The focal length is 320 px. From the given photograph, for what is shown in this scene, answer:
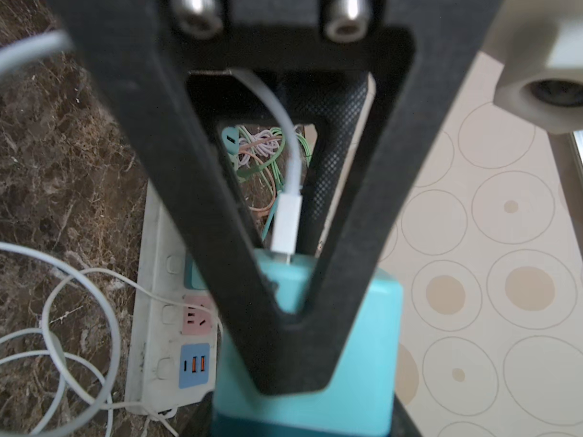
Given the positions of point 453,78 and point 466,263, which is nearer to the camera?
point 453,78

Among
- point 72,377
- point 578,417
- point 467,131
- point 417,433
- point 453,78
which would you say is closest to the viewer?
point 453,78

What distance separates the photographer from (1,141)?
235 mm

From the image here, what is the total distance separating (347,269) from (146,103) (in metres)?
0.041

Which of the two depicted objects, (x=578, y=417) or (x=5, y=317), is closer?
(x=5, y=317)

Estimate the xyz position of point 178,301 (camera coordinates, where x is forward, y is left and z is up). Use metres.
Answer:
(0.299, 0.103, -0.071)

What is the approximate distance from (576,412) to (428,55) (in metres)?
0.557

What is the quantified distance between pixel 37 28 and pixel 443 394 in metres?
0.634

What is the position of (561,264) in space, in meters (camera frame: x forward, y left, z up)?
(0.434, -0.372, -0.059)

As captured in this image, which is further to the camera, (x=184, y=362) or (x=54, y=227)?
(x=184, y=362)

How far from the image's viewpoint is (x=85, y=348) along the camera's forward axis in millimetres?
256

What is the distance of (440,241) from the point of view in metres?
0.526

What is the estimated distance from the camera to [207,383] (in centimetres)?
31.0

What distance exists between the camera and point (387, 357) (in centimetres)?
6.9

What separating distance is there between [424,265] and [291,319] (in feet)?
1.713

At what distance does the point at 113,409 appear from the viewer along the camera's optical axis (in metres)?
0.257

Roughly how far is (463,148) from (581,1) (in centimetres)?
52.6

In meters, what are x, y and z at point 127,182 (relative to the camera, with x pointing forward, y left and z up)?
(0.310, 0.156, 0.032)

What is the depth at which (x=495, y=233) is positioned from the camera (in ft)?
1.584

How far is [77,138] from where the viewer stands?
279mm

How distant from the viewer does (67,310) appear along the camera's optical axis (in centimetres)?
25.0

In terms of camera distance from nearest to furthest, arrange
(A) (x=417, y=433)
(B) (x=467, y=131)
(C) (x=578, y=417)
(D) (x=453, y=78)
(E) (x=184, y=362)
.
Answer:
(D) (x=453, y=78)
(A) (x=417, y=433)
(E) (x=184, y=362)
(C) (x=578, y=417)
(B) (x=467, y=131)

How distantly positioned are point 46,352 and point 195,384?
0.121m
